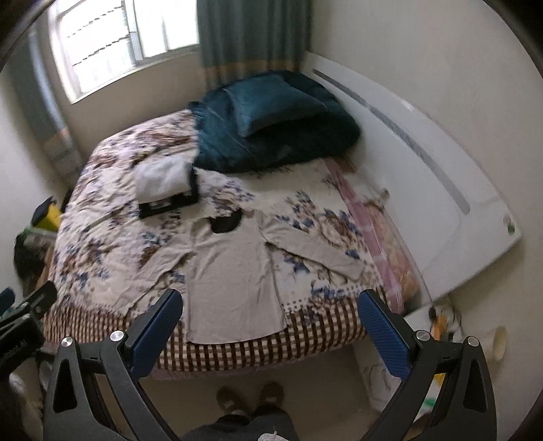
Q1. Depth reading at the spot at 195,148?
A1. 114 cm

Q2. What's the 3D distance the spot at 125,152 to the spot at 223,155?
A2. 90 cm

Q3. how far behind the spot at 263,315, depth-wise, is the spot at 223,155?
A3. 28 cm

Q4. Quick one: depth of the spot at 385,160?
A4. 86 cm

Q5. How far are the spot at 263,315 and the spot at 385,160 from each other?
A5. 87 cm

